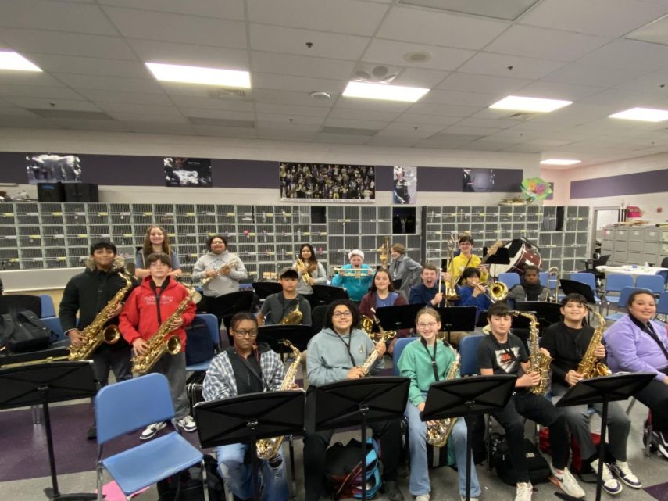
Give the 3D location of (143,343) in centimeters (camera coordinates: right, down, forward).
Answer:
(-190, 95, 404)

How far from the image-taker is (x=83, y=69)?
5423 mm

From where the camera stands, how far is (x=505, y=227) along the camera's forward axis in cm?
1043

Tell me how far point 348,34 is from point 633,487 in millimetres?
5066

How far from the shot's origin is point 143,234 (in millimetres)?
8885

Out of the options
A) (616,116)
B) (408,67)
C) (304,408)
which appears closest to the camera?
(304,408)

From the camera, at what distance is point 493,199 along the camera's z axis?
11.1 meters

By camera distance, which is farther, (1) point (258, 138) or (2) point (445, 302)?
(1) point (258, 138)

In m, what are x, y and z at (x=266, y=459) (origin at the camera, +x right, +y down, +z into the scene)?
(-0.51, 1.65, 2.99)

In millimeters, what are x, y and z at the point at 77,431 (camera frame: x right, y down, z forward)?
(-2705, 1950, 4292)

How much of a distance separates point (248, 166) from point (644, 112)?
8.49 metres

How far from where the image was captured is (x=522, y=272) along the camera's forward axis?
6.42m

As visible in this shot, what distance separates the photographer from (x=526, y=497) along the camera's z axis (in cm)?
275

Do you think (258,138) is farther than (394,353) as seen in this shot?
Yes

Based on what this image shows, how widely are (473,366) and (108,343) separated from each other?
385 cm

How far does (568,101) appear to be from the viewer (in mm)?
6268

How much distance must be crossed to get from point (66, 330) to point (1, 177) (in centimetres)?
657

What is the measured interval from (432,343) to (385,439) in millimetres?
891

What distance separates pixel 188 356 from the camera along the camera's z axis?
4660 millimetres

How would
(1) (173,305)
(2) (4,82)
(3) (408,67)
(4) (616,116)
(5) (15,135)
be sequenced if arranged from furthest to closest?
(5) (15,135)
(4) (616,116)
(2) (4,82)
(3) (408,67)
(1) (173,305)

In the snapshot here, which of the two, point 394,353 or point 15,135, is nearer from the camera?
point 394,353

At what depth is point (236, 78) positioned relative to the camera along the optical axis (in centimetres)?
563

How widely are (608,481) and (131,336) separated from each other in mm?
4586
